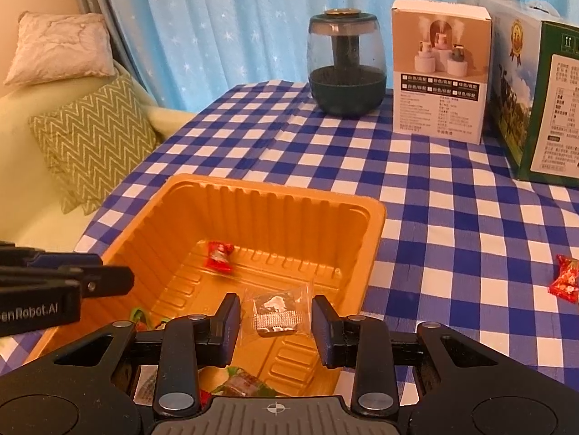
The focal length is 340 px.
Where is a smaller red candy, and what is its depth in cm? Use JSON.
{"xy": [219, 252], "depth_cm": 31.4}
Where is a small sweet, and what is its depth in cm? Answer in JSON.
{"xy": [563, 285], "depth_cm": 22.4}
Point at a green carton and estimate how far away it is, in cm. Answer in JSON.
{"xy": [555, 108], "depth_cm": 26.6}
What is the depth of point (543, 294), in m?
0.233
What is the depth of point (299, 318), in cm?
13.1
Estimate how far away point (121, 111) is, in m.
1.055
